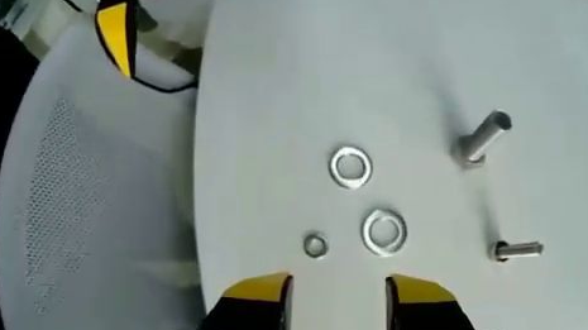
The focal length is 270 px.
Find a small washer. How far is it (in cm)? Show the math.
Location: (347, 152)
Edges: (335, 152), (366, 182)
Size in pixels = √((366 - 335)² + (182 - 152)²) = 43 px
Real size ≈ 3.5 cm
Depth = focal length × real size / size in pixels = 270 × 3.5 / 43 = 22.0 cm
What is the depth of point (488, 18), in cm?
28.8
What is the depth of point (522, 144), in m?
0.22
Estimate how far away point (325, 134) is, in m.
0.23
